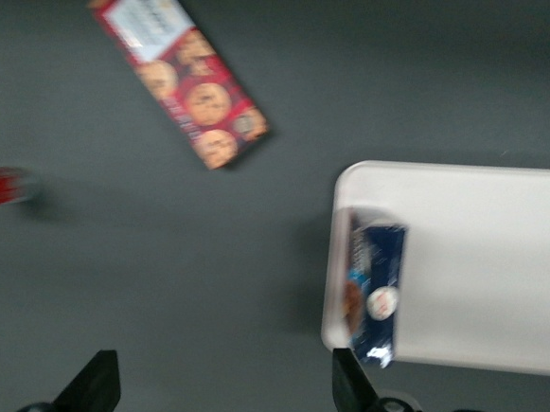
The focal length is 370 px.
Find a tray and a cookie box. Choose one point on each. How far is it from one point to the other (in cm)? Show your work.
Tray: at (474, 255), depth ≈ 46.0 cm
Cookie box: at (200, 93), depth ≈ 42.7 cm
Gap across the image ≈ 39.1 cm
Depth gap = 46.0 - 42.7 = 3.3 cm
Total distance = √(gap across the image² + depth gap²) = √(39.1² + 3.3²) = 39.2 cm
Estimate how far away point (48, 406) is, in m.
0.108
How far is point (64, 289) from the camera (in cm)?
52.9
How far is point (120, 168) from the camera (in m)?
0.481
